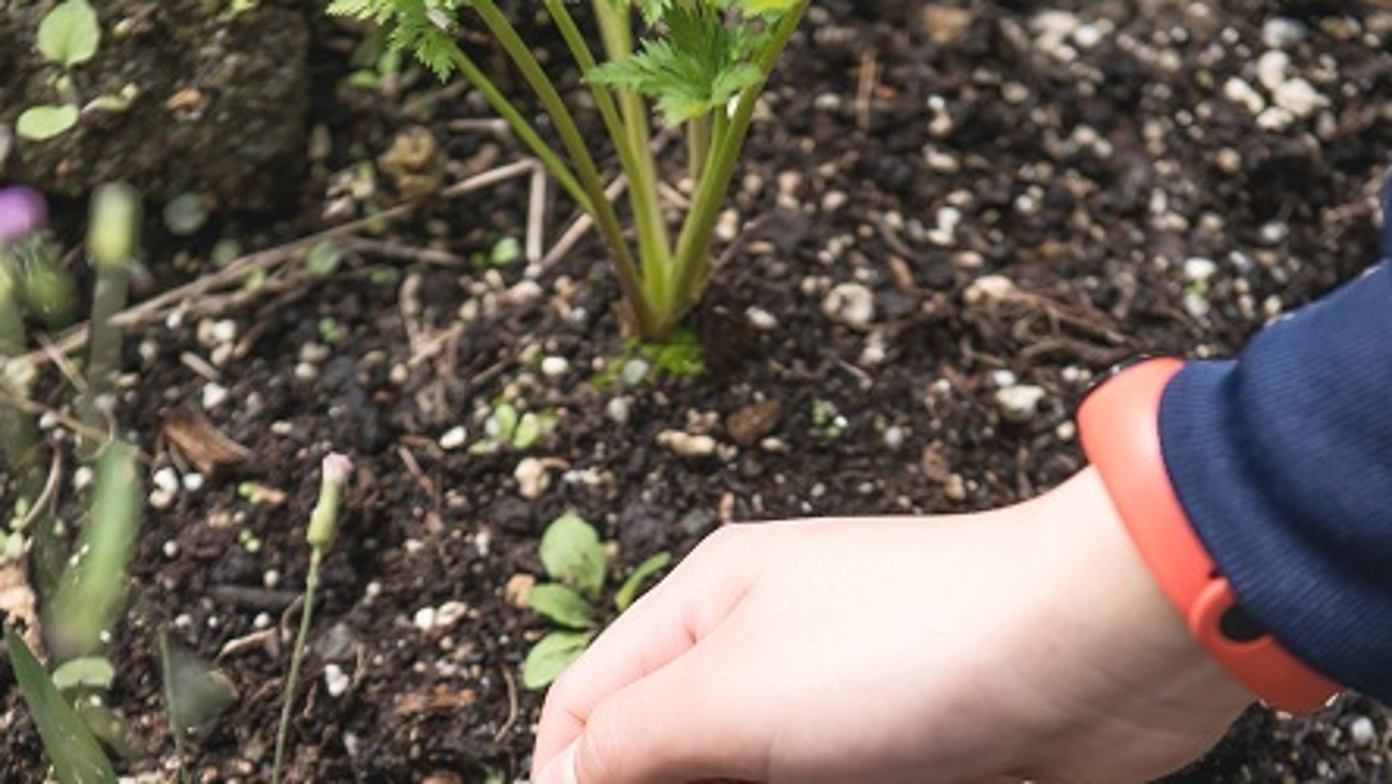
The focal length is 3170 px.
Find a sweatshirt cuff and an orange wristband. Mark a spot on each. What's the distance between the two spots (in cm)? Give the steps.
Sweatshirt cuff: at (1381, 519), depth ≈ 51.4 cm
Orange wristband: at (1180, 544), depth ≈ 53.2 cm
Offset across the image ≈ 2.9 cm
Depth offset = 53.2 - 51.4 = 1.8 cm
Total distance = √(offset across the image² + depth offset²) = √(2.9² + 1.8²) = 3.4 cm
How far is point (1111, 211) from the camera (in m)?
0.715
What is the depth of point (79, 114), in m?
0.693
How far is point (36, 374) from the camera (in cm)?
69.9
